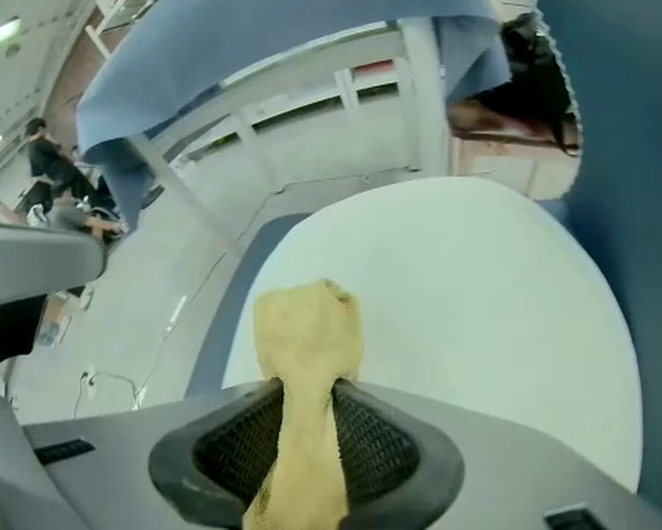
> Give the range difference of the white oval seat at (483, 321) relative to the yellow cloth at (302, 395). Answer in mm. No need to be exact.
38
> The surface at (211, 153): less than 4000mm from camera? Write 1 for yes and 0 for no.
1
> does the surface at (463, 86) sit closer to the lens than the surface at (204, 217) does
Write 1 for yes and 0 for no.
1
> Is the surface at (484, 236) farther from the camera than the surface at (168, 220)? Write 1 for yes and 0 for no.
0
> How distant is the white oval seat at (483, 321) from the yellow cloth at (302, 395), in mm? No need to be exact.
125
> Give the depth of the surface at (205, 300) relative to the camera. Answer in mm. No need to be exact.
880
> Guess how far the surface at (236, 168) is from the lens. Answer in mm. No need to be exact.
1637
